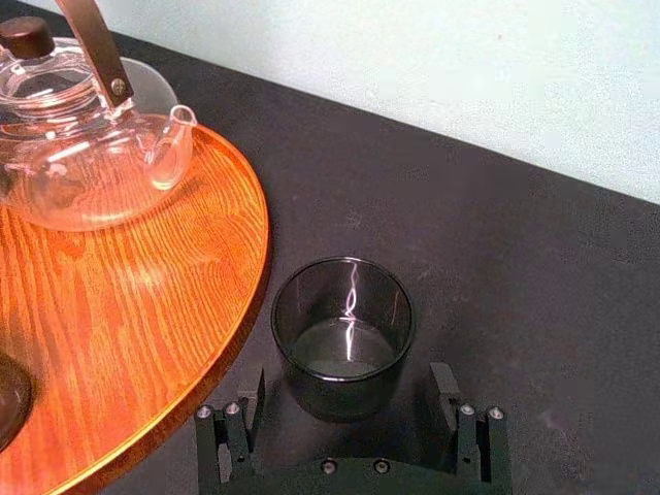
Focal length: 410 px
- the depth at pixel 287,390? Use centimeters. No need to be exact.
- 22 centimeters
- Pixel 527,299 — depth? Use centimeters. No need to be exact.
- 25 centimeters
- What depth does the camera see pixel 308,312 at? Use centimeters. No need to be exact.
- 23 centimeters
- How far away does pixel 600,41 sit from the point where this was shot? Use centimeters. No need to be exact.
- 26 centimeters
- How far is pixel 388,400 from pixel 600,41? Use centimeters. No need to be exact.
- 26 centimeters
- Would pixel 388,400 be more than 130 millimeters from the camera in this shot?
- yes
